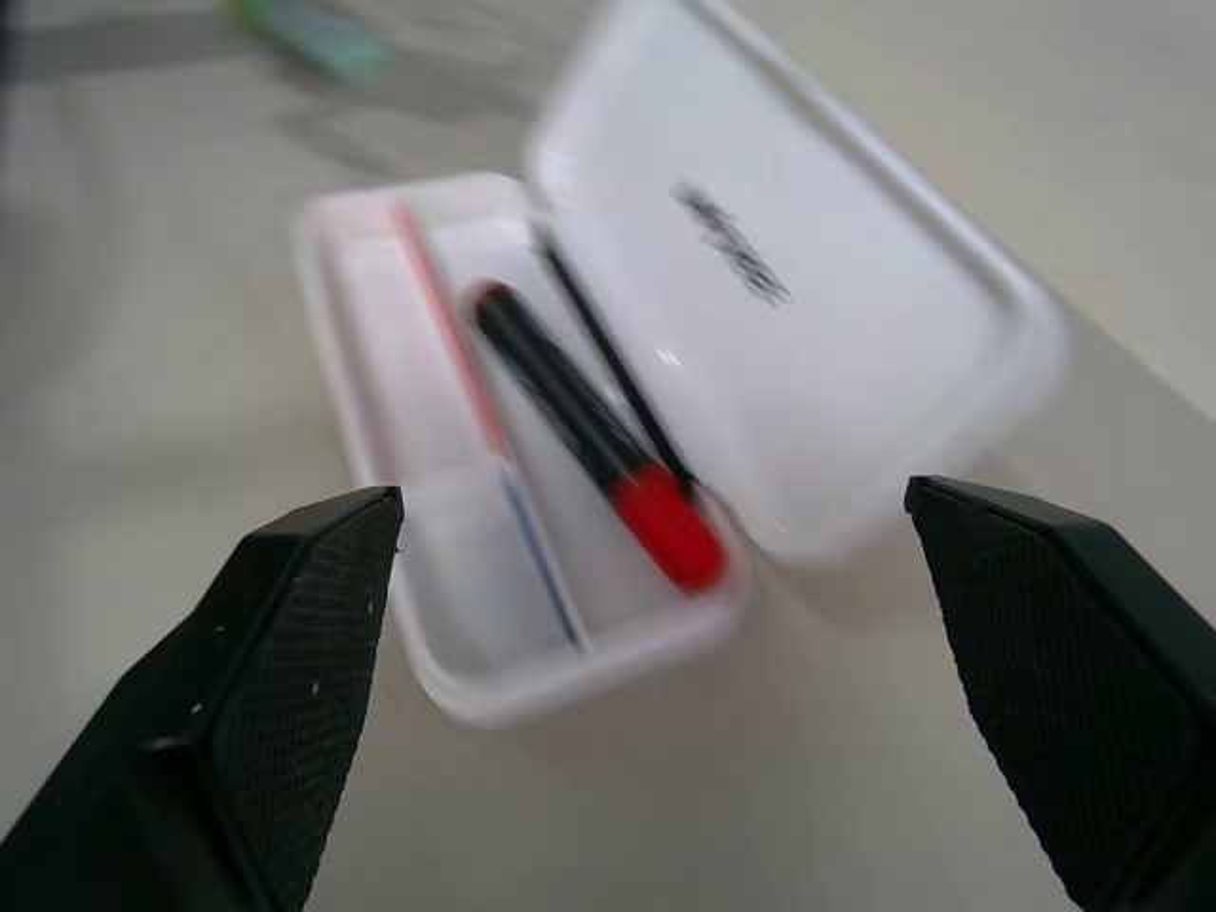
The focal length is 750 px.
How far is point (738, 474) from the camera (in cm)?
19.8
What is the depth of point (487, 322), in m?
0.234
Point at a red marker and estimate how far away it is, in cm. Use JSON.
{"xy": [639, 485], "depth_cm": 19.8}
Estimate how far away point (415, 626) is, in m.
0.189
